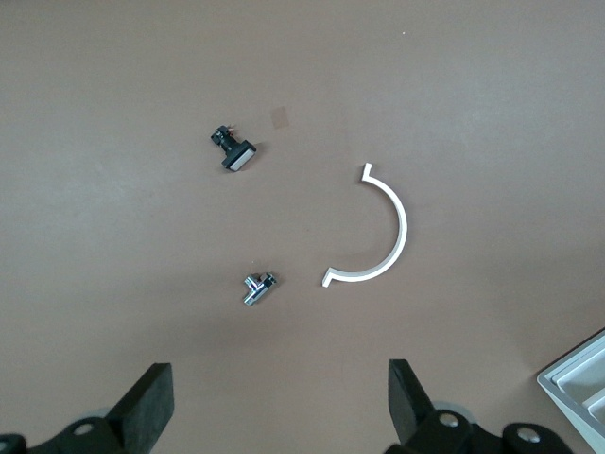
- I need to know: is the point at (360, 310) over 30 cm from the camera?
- yes
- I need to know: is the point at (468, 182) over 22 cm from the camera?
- yes
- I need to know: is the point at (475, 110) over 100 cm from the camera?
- no
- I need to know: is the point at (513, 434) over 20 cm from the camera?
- no
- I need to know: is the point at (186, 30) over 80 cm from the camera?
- no
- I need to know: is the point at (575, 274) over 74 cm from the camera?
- no
